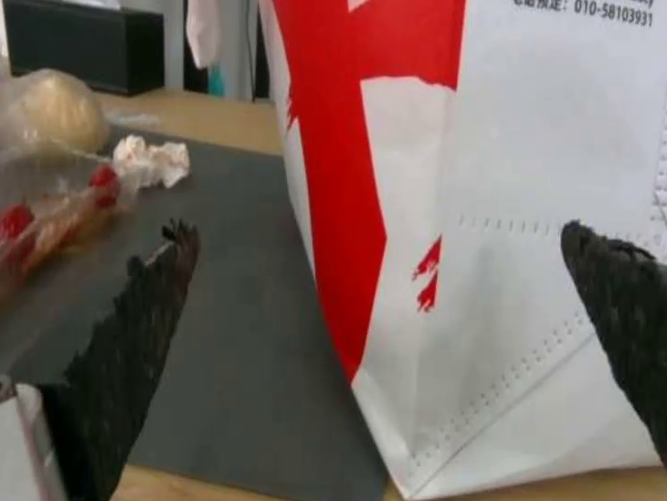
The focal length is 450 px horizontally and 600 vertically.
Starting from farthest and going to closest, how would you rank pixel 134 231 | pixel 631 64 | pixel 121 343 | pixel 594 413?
pixel 134 231 → pixel 594 413 → pixel 631 64 → pixel 121 343

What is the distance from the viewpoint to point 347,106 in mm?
182

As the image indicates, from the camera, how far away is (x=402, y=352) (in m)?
0.18

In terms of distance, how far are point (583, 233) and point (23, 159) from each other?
0.41 meters

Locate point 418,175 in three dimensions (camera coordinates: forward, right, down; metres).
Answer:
(0.170, 0.033, -0.021)

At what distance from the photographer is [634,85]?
0.538 ft

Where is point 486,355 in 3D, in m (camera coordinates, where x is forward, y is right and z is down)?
(0.184, 0.064, 0.033)

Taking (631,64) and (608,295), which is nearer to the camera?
(608,295)

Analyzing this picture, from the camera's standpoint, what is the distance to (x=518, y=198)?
0.17 metres

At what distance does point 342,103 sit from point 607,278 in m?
0.11

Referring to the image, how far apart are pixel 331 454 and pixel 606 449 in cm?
12.9

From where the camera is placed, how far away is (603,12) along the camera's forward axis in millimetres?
158

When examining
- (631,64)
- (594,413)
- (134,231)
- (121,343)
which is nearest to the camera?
(121,343)

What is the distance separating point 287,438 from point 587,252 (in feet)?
0.54

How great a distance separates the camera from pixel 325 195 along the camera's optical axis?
203 mm

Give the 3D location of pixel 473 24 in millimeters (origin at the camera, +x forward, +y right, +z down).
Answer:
(155, 50, -60)

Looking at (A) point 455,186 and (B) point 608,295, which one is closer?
(B) point 608,295

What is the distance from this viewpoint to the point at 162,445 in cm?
21.7

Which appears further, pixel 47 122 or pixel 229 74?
pixel 229 74

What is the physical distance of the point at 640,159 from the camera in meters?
0.17

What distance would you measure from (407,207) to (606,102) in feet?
0.26

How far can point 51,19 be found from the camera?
701mm

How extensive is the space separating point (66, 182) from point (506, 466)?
1.276 ft
